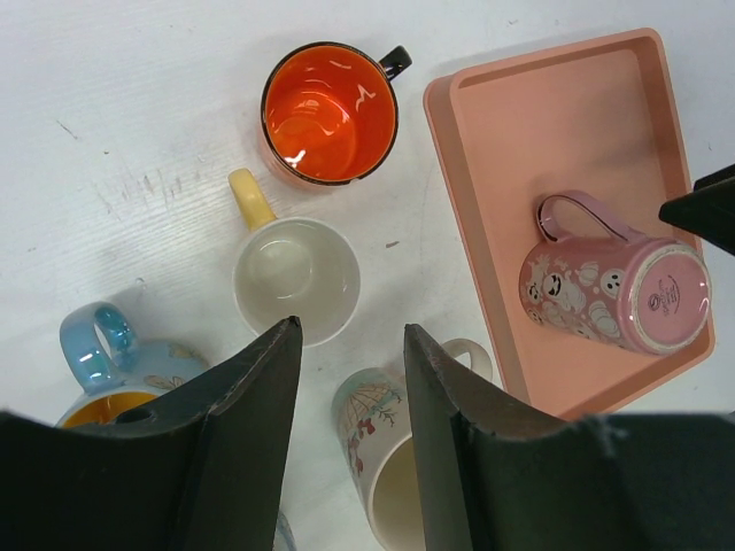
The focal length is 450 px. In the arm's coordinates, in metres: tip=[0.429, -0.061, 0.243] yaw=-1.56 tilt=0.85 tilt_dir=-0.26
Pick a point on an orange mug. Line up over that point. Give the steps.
Orange mug: pixel (327, 103)
Where the gripper would land: (282, 282)
Gap right in the picture ~ 0.035 m
Gap up in the picture ~ 0.140 m
Picture right, in the arm's axes = (cos(yaw), sin(yaw)) = (cos(-1.56), sin(-1.56)) = (0.011, -1.000)
Picture up, in the arm's axes = (-sin(yaw), cos(yaw)) = (1.000, 0.011)
Move = gap right * picture right + gap up * picture up = 0.035 * (0.011, -1.000) + 0.140 * (1.000, 0.011) = (0.140, -0.033) m
New position = tip + move = (0.429, -0.061) + (0.140, -0.033) = (0.569, -0.094) m
Distance to move = sqrt(0.140**2 + (-0.033)**2) = 0.144 m
Lined up before moving (within 0.02 m)? 0.144 >= 0.02, so no
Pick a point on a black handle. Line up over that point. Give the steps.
Black handle: pixel (396, 62)
Where the gripper would land: (282, 282)
Gap right in the picture ~ 0.070 m
Gap up in the picture ~ 0.153 m
Picture right, in the arm's axes = (cos(yaw), sin(yaw)) = (cos(-1.56), sin(-1.56)) = (0.011, -1.000)
Picture up, in the arm's axes = (-sin(yaw), cos(yaw)) = (1.000, 0.011)
Move = gap right * picture right + gap up * picture up = 0.070 * (0.011, -1.000) + 0.153 * (1.000, 0.011) = (0.154, -0.068) m
New position = tip + move = (0.429, -0.061) + (0.154, -0.068) = (0.583, -0.129) m
Distance to move = sqrt(0.154**2 + (-0.068)**2) = 0.168 m
Lined up before moving (within 0.02 m)? 0.168 >= 0.02, so no
